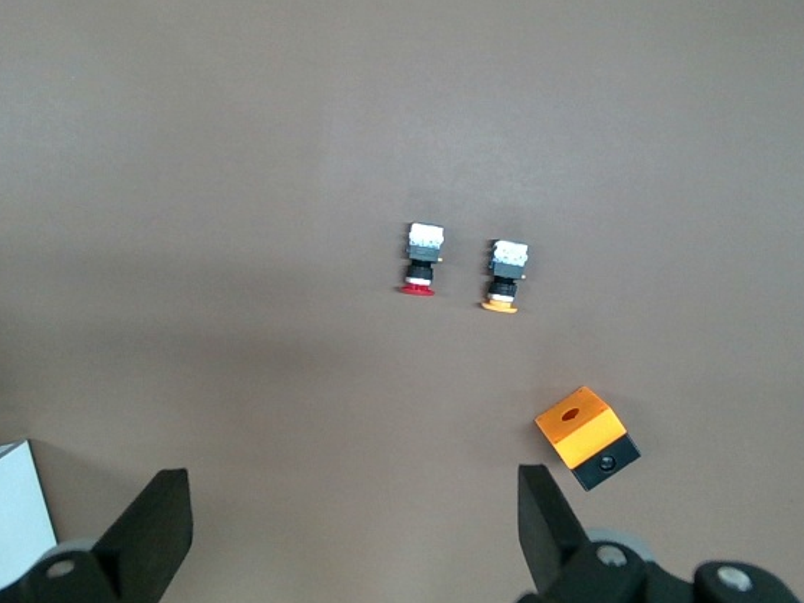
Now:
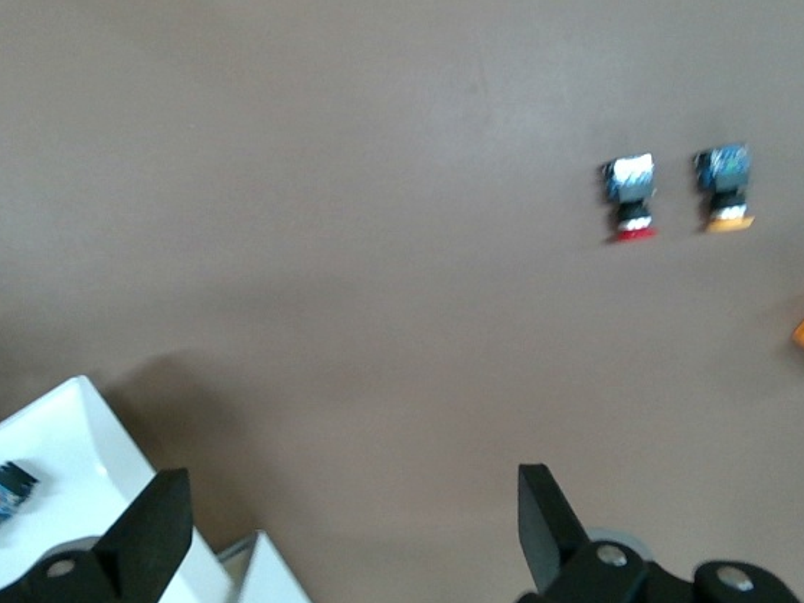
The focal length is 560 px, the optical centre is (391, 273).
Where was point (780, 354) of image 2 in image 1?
[520, 432]
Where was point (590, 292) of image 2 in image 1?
[370, 326]
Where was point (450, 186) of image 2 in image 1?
[277, 199]
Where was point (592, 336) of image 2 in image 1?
[362, 365]
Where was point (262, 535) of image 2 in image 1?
[25, 445]
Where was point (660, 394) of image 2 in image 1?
[407, 434]
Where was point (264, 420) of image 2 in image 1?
[61, 345]
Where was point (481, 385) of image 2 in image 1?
[256, 376]
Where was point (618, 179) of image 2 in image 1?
[412, 239]
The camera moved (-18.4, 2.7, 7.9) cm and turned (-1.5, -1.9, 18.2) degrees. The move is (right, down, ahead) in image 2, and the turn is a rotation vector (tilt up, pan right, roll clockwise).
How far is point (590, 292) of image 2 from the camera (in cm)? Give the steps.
In image 1: (370, 326)
Lens distortion: small
Without the rotation = (370, 326) rotated by (1.5, 1.9, -18.2) degrees = (404, 312)
Disparity in x = 404 − 590 = -186 px
Pixels from centre = 404 − 391 = 13 px
Depth = (focal length × move right − pixels from centre × move ahead) / disparity = (560 × (-18.4) − 13 × 7.9) / (-186) = (-10304 − 102.7) / (-186) = -10406.7 / (-186) = 56.0 cm
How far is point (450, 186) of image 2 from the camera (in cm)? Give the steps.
In image 1: (277, 199)
Lens distortion: small
Without the rotation = (277, 199) rotated by (1.5, 1.9, -18.2) degrees = (276, 221)
Disparity in x = 276 − 450 = -174 px
Pixels from centre = 276 − 391 = -115 px
Depth = (focal length × move right − pixels from centre × move ahead) / disparity = (560 × (-18.4) − (-115) × 7.9) / (-174) = (-10304 − (-908.5)) / (-174) = -9395.5 / (-174) = 54.0 cm
